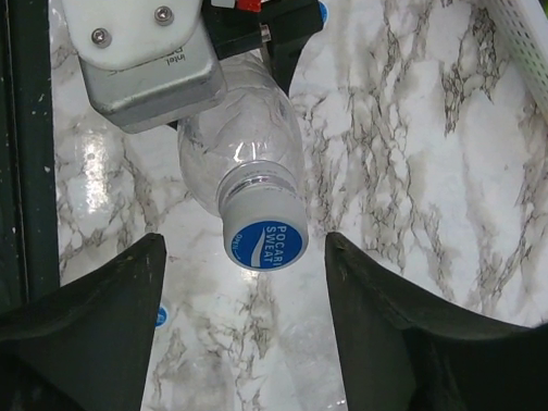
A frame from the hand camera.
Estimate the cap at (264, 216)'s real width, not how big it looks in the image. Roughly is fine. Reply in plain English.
About 0.03 m, judging by the image.
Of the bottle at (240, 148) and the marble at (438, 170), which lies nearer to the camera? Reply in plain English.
I'd say the bottle.
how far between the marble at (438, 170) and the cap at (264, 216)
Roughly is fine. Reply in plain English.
Best guess: 0.35 m.
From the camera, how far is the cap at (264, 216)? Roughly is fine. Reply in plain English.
0.14 m from the camera.
